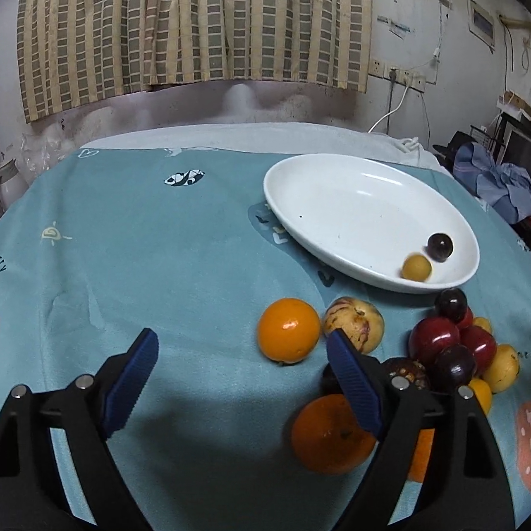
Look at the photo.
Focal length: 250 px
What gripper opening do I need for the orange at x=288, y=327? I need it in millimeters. 37 millimeters
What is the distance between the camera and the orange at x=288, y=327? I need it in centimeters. 14 centimeters
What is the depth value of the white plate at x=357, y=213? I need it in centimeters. 26 centimeters
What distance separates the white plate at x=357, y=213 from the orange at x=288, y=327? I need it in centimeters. 19 centimeters
